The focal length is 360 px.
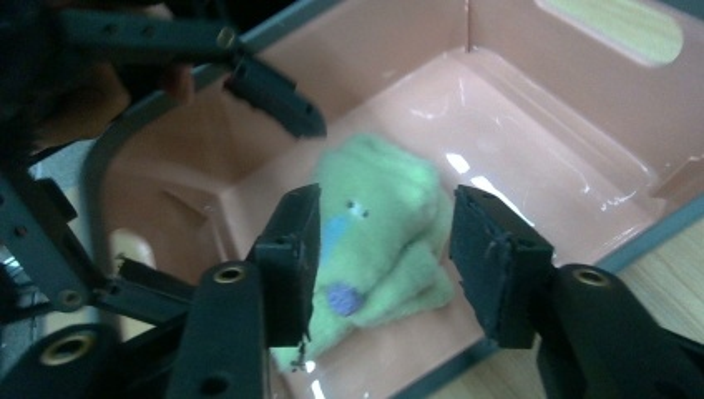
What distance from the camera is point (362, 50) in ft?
0.771

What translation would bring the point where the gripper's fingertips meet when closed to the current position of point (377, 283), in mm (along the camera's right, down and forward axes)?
(3, 31, 50)

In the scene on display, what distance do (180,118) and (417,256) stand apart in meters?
0.156

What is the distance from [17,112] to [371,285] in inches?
5.17

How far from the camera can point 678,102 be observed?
0.526ft

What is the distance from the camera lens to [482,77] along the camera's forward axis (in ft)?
0.818

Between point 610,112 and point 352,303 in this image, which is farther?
point 610,112

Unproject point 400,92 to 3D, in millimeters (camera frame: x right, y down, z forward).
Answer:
(36, -77, 262)

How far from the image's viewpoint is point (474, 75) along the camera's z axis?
0.825ft

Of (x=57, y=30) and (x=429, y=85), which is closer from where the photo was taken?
(x=57, y=30)

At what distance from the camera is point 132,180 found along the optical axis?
0.209 metres

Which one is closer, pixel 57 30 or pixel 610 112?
pixel 57 30

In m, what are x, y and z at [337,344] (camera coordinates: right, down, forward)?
(-0.007, 0.078, 0.194)

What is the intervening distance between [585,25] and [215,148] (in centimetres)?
22.2

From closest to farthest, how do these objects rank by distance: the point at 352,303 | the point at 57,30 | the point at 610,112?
1. the point at 57,30
2. the point at 352,303
3. the point at 610,112

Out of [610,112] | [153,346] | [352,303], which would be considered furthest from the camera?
[610,112]

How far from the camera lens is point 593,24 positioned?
179mm

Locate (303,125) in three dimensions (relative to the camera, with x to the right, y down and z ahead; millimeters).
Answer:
(-18, -28, 138)

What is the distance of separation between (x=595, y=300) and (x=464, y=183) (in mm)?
158

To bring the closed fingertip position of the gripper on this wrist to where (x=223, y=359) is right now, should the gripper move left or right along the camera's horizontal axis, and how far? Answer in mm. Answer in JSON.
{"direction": "left", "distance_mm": 26}

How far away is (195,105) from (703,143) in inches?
9.98

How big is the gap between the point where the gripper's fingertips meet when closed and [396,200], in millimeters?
56

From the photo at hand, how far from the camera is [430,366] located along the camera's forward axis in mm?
176

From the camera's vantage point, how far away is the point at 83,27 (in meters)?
0.088

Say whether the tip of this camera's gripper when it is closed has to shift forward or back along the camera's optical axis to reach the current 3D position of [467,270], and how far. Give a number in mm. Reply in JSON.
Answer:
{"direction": "back", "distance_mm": 21}

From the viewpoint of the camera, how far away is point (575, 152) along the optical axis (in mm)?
206

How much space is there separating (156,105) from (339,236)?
128 mm
